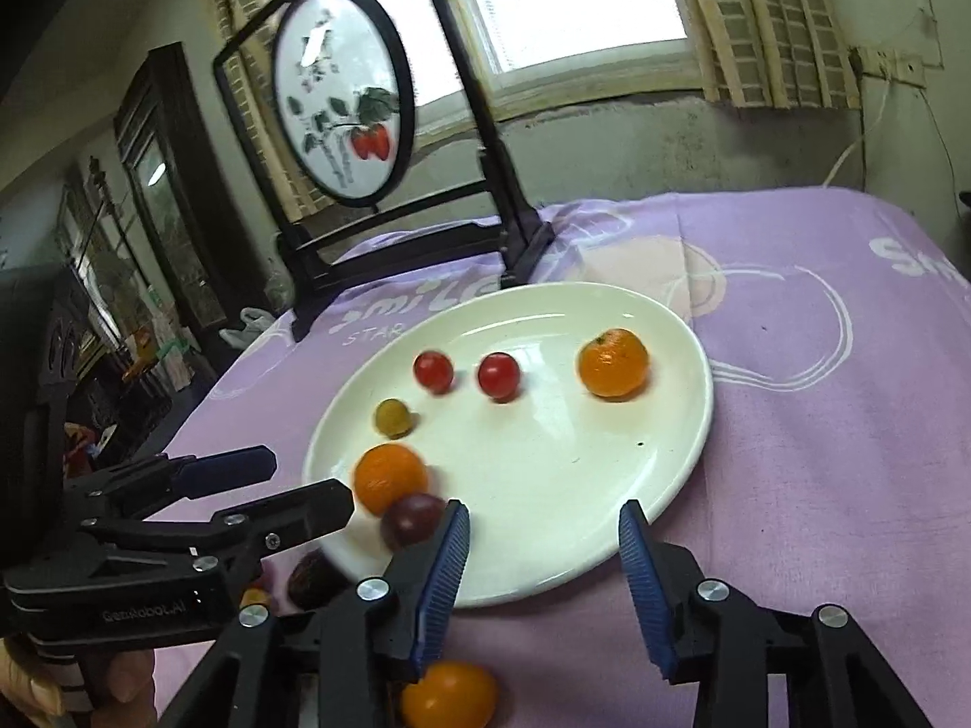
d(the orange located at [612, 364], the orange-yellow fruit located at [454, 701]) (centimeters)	19
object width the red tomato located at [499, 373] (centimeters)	3
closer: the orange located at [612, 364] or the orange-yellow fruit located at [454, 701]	orange-yellow fruit
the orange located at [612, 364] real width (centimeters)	4
